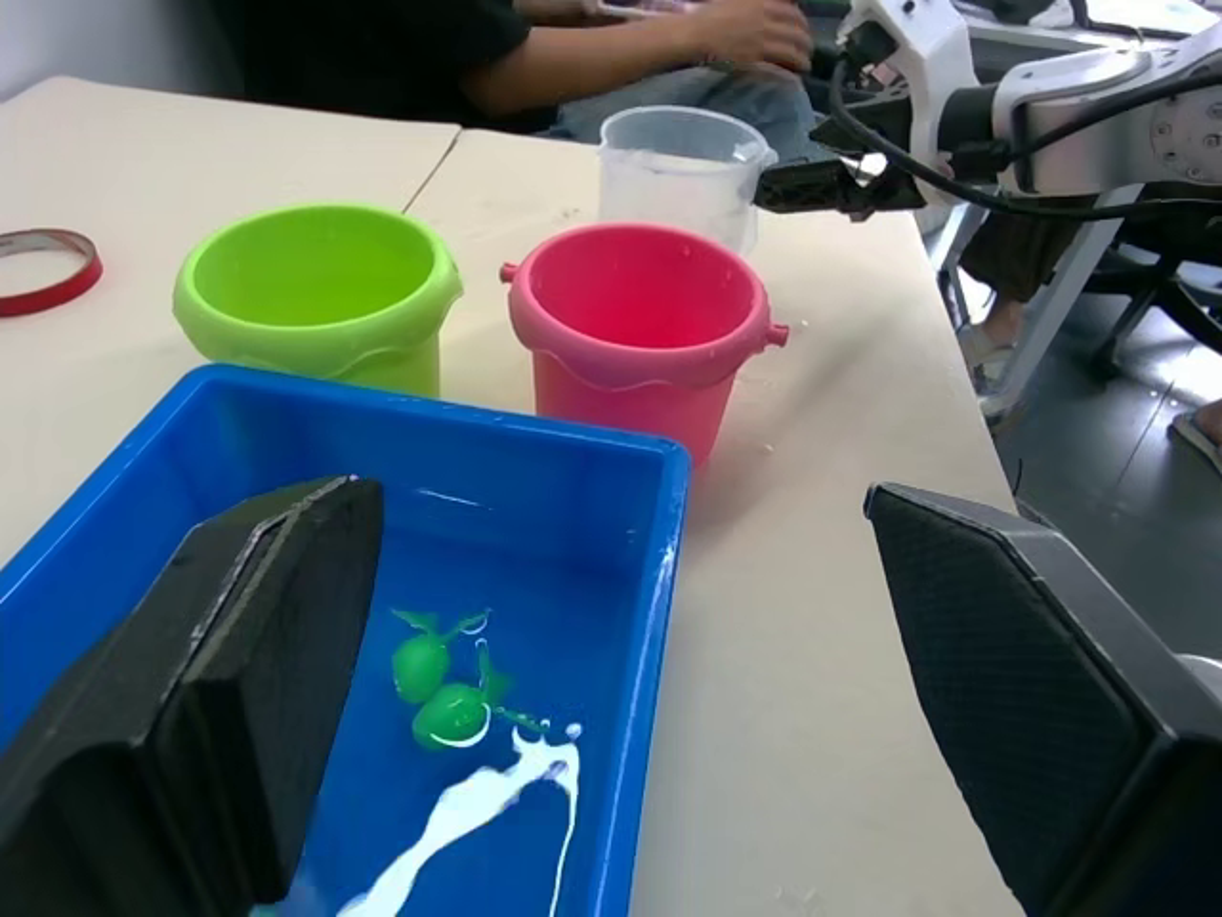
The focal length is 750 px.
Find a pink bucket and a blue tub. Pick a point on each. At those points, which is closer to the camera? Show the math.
Pink bucket: at (638, 316), depth ≈ 38.1 cm
Blue tub: at (545, 524), depth ≈ 28.5 cm
Compare the depths: 28.5 < 38.1
Answer: blue tub
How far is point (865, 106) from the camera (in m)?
0.386
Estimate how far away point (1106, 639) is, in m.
0.062
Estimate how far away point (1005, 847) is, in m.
0.072
